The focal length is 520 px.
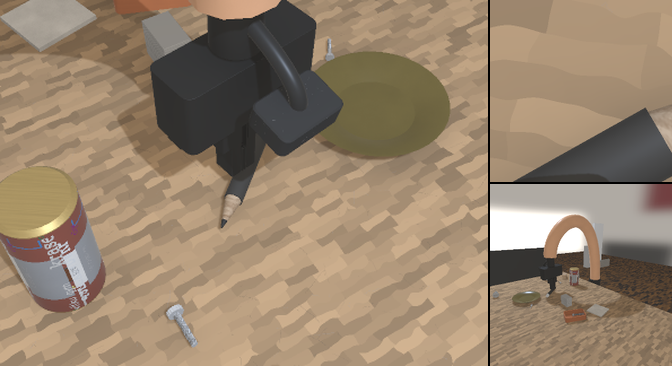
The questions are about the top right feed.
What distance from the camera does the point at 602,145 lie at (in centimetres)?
12.4

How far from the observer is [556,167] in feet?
0.414

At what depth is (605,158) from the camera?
12.2 cm

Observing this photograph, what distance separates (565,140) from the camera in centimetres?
13.8

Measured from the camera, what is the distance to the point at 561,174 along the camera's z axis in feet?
0.408

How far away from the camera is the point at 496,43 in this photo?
13.0 cm

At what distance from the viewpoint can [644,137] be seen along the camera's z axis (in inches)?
4.78
